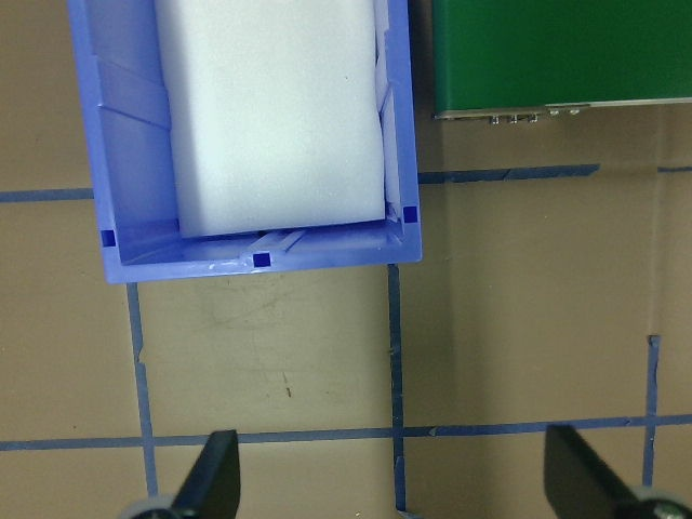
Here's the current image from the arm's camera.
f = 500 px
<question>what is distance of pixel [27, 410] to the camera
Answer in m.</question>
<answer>0.488</answer>
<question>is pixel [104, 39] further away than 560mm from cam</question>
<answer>no</answer>
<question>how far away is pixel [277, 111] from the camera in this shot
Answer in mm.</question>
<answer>406</answer>
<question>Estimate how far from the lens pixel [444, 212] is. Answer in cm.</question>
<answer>45.1</answer>
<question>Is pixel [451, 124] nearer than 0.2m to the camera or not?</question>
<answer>no</answer>
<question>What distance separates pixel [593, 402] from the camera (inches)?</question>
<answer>18.7</answer>
